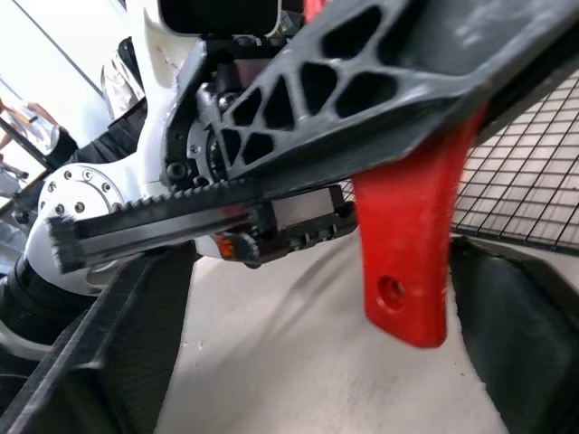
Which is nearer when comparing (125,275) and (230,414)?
(125,275)

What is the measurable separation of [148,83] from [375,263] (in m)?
0.090

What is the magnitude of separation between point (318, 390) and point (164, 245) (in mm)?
138

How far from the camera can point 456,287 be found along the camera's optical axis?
0.089 m

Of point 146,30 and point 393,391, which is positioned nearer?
point 146,30

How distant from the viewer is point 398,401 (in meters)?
0.157

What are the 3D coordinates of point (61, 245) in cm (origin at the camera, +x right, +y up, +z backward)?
(-4.5, -0.6, -7.1)

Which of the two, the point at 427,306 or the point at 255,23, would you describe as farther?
the point at 255,23

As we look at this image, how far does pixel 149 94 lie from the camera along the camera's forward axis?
0.113 m

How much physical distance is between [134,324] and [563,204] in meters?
0.205

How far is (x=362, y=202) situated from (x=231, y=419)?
18.3 centimetres

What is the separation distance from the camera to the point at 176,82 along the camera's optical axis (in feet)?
0.360

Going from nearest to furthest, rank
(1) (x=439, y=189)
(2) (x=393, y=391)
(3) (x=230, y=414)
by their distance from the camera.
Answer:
(1) (x=439, y=189)
(2) (x=393, y=391)
(3) (x=230, y=414)

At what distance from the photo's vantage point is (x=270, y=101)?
0.068 m

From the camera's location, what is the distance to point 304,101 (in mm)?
62

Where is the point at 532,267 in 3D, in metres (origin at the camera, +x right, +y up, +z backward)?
(0.048, -0.010, -0.069)

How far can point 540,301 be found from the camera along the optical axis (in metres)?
0.063

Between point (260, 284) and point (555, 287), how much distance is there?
0.221 m

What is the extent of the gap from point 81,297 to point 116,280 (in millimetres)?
138

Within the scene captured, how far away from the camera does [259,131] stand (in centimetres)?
7.3

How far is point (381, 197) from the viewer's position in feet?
0.210

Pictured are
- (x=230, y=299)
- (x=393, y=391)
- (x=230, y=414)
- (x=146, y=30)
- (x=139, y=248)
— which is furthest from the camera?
(x=230, y=299)

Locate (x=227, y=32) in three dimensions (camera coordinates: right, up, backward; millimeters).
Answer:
(-19, 61, -117)
